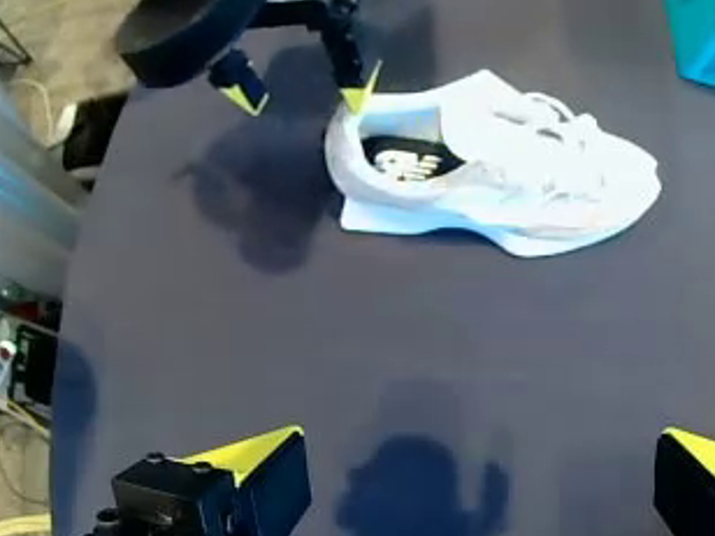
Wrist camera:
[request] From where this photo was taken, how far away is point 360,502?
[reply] The estimated depth of point 360,502 from the camera is 15 in.
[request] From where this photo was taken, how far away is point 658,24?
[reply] The estimated depth of point 658,24 from the camera is 18 in.
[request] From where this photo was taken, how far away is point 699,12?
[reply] The estimated depth of point 699,12 from the camera is 15 in.
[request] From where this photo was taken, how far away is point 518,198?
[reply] The estimated depth of point 518,198 from the camera is 14 in.
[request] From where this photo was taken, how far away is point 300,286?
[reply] The estimated depth of point 300,286 from the camera is 17 in.
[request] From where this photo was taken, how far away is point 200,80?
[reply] The estimated depth of point 200,80 from the camera is 20 in.
